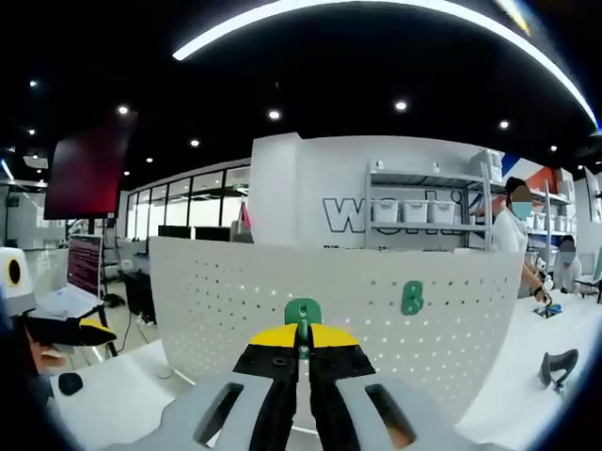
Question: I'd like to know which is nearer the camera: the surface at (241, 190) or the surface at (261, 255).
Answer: the surface at (261, 255)

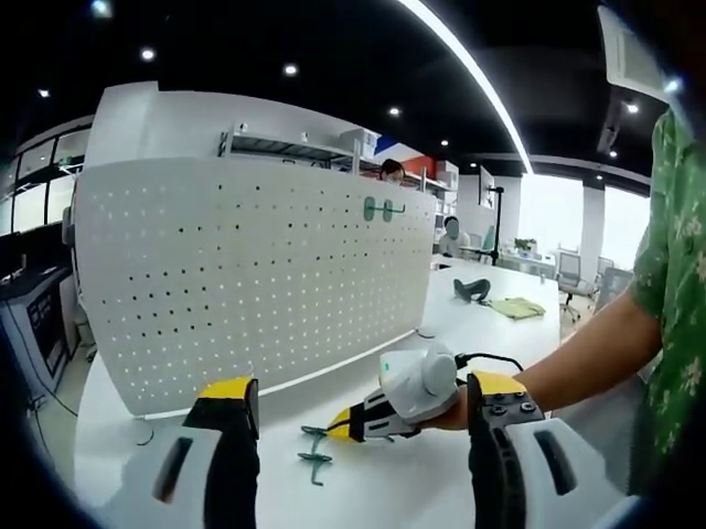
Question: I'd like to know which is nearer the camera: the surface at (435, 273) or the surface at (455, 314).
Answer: the surface at (455, 314)

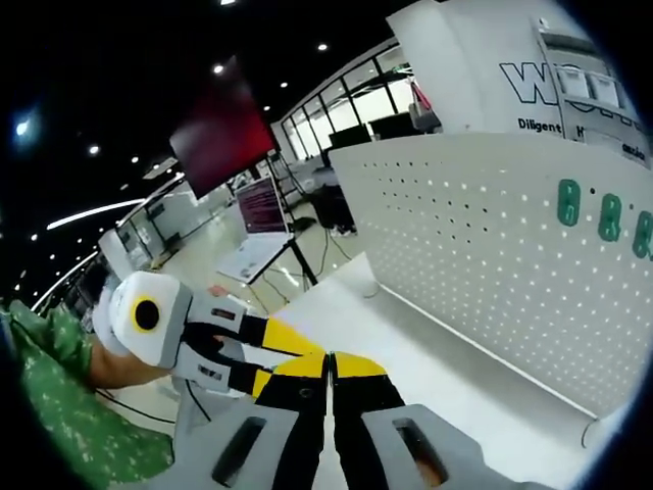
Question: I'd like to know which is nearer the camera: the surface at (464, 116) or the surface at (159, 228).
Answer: the surface at (464, 116)

